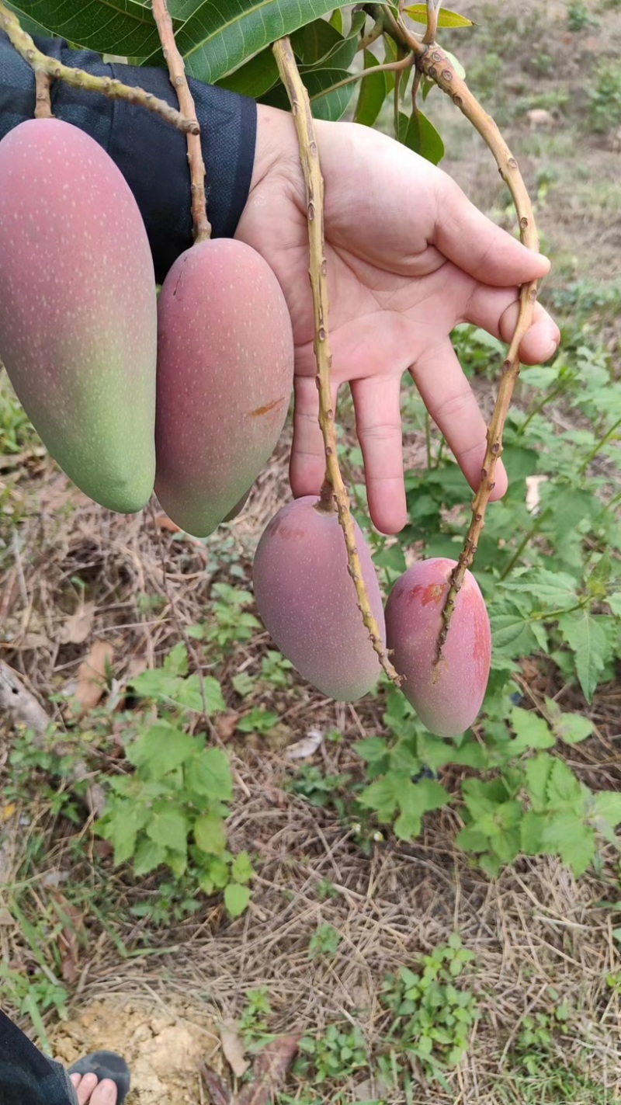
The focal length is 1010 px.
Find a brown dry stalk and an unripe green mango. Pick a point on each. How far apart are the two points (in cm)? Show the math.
Brown dry stalk: at (321, 329), depth ≈ 44.5 cm
Unripe green mango: at (218, 380), depth ≈ 44.8 cm
Offset across the image ≈ 5.1 cm
Depth offset = 44.8 − 44.5 = 0.3 cm
Distance = √(offset across the image² + depth offset²) = √(5.1² + 0.3²) = 5.1 cm
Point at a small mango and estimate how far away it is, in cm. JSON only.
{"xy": [316, 599], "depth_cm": 50.5}
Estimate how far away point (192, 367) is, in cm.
45.0
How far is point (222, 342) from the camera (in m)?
0.444
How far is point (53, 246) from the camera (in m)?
0.406
